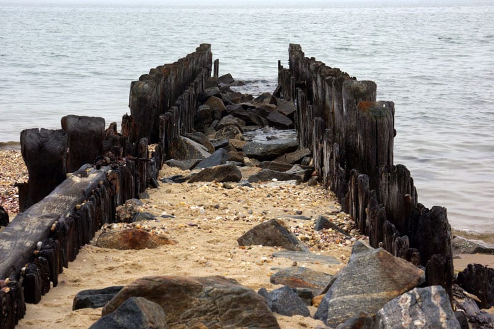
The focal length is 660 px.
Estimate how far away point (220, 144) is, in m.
11.570
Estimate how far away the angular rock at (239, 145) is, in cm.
1155.5
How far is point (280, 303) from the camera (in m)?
3.922
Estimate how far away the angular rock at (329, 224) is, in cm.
624.6
